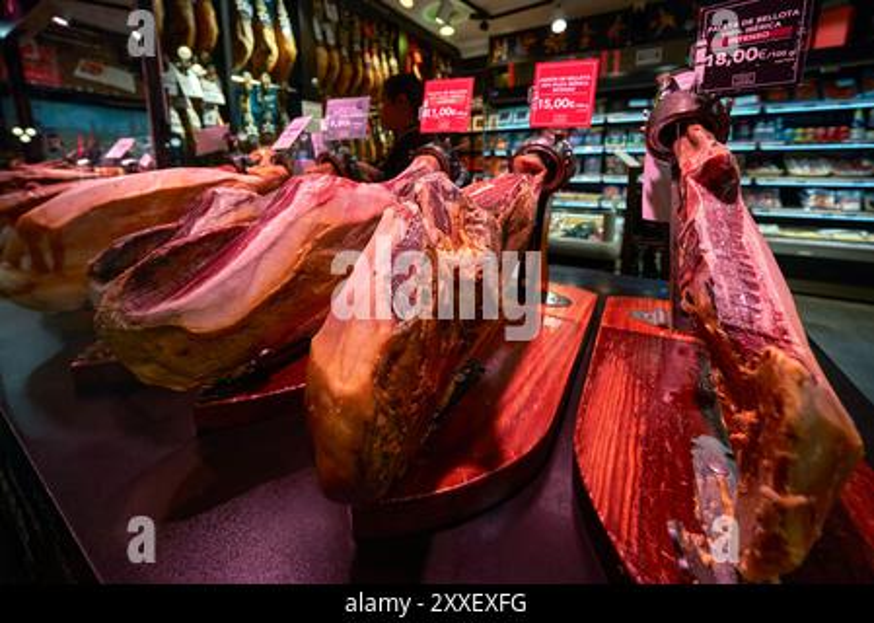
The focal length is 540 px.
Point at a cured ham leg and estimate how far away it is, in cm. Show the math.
Location: (760, 365)
Edges: (693, 123), (802, 559)
Size in pixels = √((802 - 693)² + (559 - 123)²) = 449 px
Actual size ≈ 50.0 cm
Distance from the camera = focal length × actual size / size in pixels = 540 × 50.0 / 449 = 60.1 cm
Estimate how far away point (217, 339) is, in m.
0.81
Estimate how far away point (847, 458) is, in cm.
51.2
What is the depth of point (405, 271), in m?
0.71
